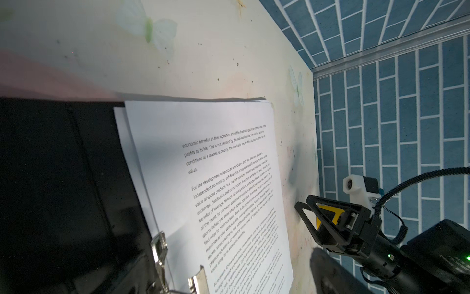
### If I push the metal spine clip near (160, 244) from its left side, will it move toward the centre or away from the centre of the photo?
toward the centre

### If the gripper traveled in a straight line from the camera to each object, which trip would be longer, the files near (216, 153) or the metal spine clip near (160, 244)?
the files

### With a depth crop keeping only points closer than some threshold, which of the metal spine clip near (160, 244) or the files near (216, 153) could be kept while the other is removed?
the metal spine clip

